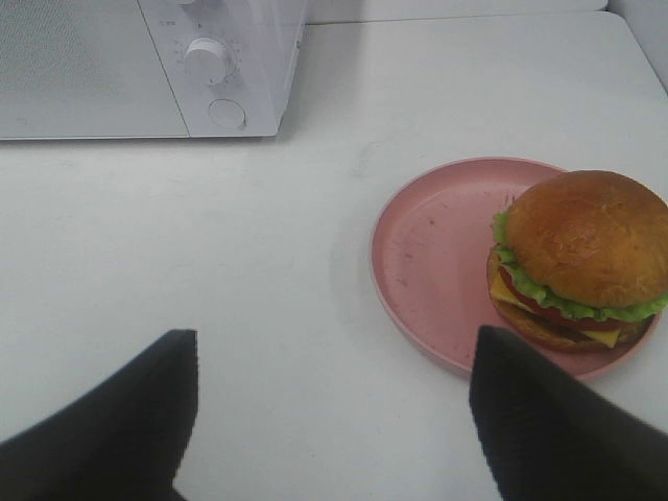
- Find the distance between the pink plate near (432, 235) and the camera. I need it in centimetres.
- about 43.7 centimetres
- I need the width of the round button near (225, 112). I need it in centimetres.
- about 3.4 centimetres
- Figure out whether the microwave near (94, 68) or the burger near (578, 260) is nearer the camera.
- the burger
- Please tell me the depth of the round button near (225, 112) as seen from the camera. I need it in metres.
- about 0.498 metres
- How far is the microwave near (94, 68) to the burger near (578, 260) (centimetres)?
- about 42.8 centimetres
